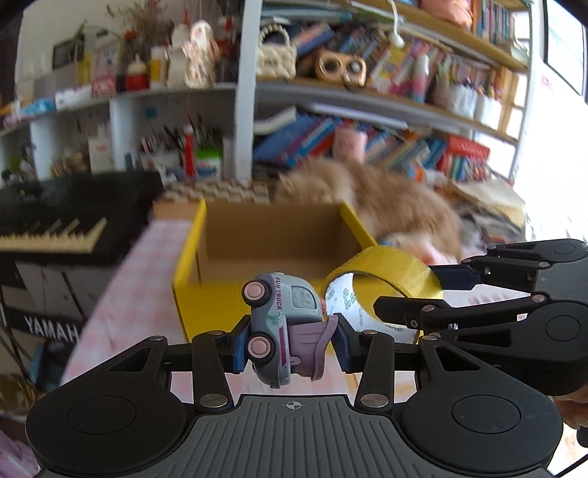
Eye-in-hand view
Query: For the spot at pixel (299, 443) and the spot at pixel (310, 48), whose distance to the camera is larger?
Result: spot at pixel (310, 48)
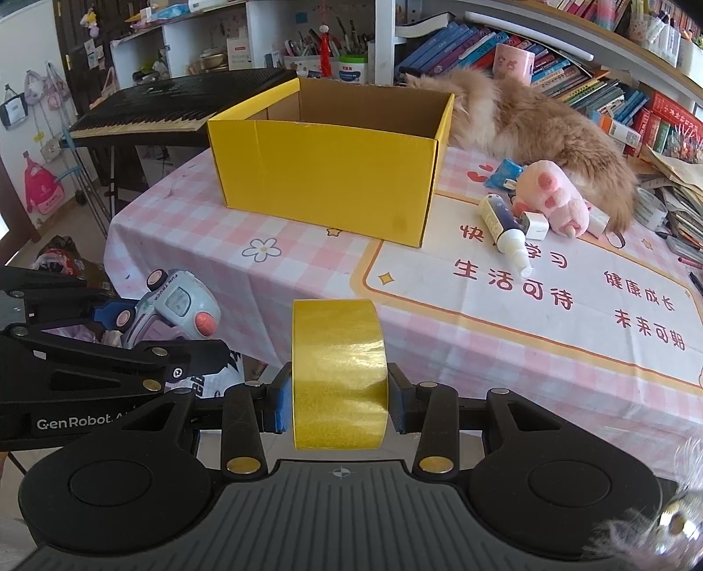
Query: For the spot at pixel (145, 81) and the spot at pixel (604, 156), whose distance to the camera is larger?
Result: spot at pixel (145, 81)
